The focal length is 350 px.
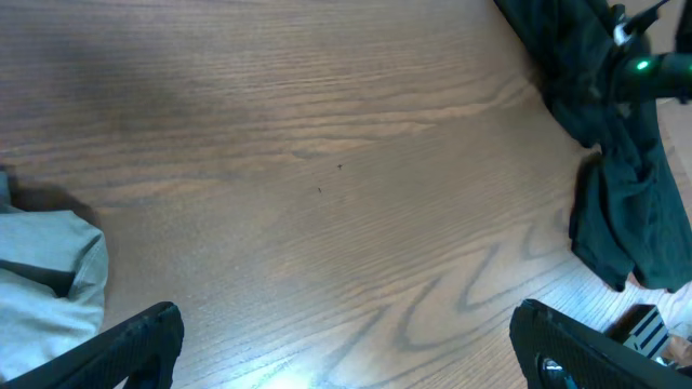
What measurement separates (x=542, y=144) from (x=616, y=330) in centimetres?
31.3

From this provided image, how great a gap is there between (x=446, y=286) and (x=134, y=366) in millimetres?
394

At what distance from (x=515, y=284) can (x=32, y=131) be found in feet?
1.801

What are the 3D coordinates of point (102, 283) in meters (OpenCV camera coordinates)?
(-0.172, 0.062, 0.243)

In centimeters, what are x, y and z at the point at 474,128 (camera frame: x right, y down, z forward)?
(18.2, -9.7, 50.7)

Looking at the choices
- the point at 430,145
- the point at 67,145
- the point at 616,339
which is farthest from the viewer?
the point at 616,339

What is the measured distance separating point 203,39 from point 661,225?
811 millimetres

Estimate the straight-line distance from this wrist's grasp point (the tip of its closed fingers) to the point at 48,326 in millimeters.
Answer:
225

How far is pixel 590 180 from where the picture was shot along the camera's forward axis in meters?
0.578

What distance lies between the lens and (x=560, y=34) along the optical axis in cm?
63.2

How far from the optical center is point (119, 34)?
0.329 m

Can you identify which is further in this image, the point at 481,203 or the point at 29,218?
the point at 481,203

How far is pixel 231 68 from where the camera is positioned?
0.369 meters

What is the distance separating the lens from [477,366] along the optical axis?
419 millimetres

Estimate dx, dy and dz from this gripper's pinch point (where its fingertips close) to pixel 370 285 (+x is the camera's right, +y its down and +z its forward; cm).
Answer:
(2.5, 6.5, 28.7)

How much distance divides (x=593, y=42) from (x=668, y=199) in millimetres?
338

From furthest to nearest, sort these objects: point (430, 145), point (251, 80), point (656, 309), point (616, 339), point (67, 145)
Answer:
point (656, 309) > point (616, 339) > point (430, 145) > point (251, 80) > point (67, 145)

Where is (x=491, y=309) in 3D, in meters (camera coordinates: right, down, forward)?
(0.183, 0.147, 0.448)

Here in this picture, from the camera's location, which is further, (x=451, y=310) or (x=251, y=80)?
(x=451, y=310)

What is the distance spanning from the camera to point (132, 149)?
0.312m

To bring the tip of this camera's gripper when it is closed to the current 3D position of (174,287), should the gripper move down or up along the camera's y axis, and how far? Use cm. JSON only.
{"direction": "down", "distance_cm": 4.7}

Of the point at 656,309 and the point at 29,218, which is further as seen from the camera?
the point at 656,309

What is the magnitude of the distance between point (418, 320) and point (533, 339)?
13.14 inches

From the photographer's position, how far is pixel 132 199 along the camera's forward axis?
0.304m

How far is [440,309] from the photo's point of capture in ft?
1.361

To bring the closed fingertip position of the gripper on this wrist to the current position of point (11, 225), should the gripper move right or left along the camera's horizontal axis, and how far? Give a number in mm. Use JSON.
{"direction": "left", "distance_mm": 218}

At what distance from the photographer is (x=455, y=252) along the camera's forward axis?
1.455 feet
